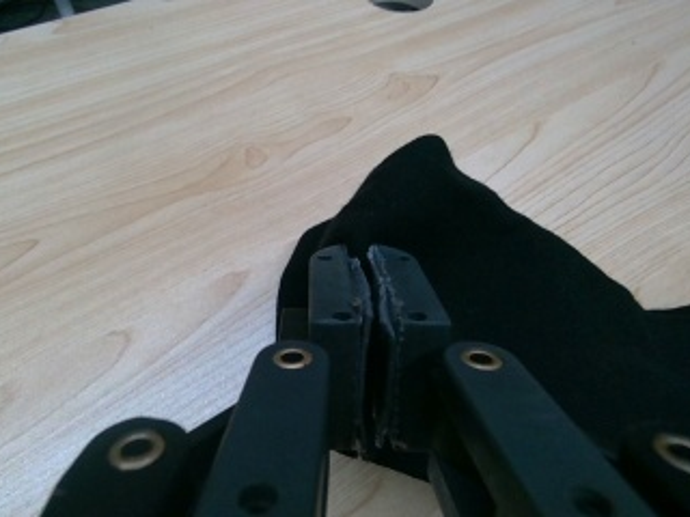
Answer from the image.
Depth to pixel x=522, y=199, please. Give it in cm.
23
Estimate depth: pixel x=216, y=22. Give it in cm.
30
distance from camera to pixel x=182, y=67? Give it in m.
0.26
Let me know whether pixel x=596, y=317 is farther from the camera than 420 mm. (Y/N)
N
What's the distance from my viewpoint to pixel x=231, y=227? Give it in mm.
202
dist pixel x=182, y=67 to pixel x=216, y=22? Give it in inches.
2
